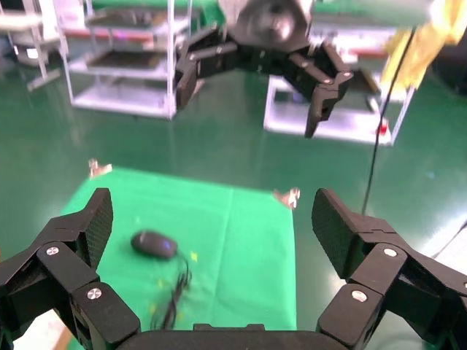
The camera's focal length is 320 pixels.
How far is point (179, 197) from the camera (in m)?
0.79
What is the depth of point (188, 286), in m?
0.60
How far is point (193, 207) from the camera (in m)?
0.77
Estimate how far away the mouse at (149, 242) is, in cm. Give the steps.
Physical size ≈ 9.2 cm
Edges: (132, 238), (176, 249)
Apparent size = √((176 - 132)² + (249 - 238)²) = 45 px
Distance from the camera = focal length × physical size / apparent size = 320 × 9.2 / 45 = 65.4 cm
